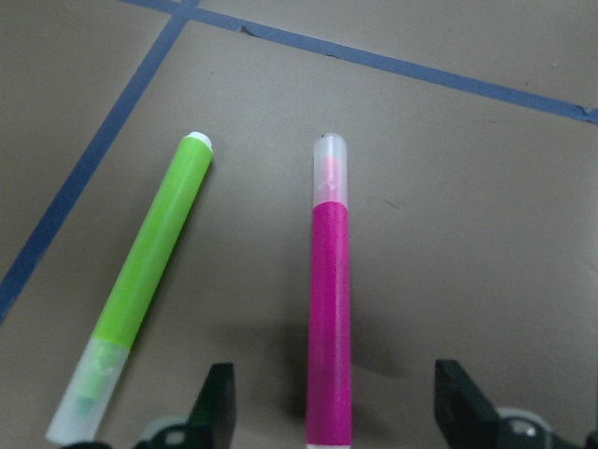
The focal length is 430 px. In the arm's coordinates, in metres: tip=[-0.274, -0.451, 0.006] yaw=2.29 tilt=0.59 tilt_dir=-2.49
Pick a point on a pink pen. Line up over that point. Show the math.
Pink pen: at (329, 353)
Where the gripper would land: (332, 381)
Gap right in the image ≈ -0.001 m
Gap up in the image ≈ 0.009 m
Image right, in the arm's axes = (cos(yaw), sin(yaw)) = (cos(2.29), sin(2.29)) = (-0.659, 0.752)
Image up, in the arm's axes = (-sin(yaw), cos(yaw)) = (-0.752, -0.659)
Move = gap right × image right + gap up × image up = -0.001 × (-0.659, 0.752) + 0.009 × (-0.752, -0.659) = (-0.006, -0.007) m
New position = tip + move = (-0.274, -0.451) + (-0.006, -0.007) = (-0.280, -0.458) m
Length of the move = √((-0.006)² + (-0.007)²) = 0.009 m
Lined up before the move (within 0.02 m)? 0.009 < 0.02, so yes
